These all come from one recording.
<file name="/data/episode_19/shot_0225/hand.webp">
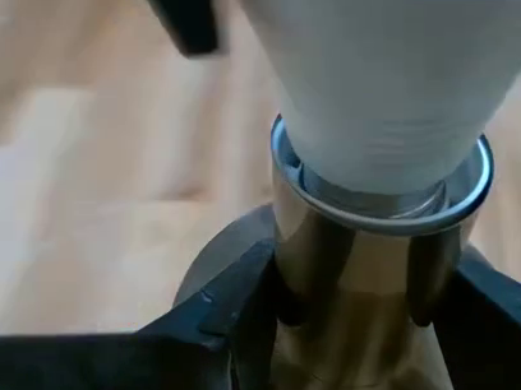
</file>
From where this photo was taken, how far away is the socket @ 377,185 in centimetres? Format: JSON {"estimate_cm": 6.1}
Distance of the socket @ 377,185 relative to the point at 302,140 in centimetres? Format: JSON {"estimate_cm": 1.3}
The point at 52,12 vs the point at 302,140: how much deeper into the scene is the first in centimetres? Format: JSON {"estimate_cm": 27.2}
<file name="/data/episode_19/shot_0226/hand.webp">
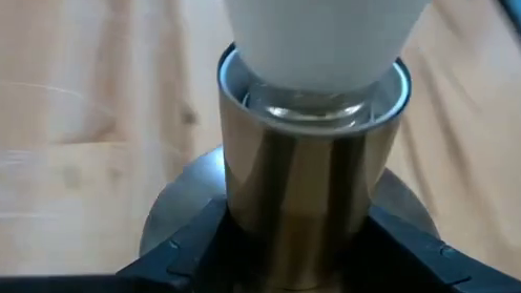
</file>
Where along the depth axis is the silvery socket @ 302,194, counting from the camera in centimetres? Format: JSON {"estimate_cm": 7.0}
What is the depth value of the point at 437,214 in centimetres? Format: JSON {"estimate_cm": 20.6}
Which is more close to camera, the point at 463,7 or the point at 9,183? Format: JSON {"estimate": "point at 9,183"}
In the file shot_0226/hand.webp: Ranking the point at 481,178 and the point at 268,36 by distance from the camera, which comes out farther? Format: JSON {"estimate": "point at 481,178"}
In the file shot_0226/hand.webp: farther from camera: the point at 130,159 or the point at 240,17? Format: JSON {"estimate": "point at 130,159"}
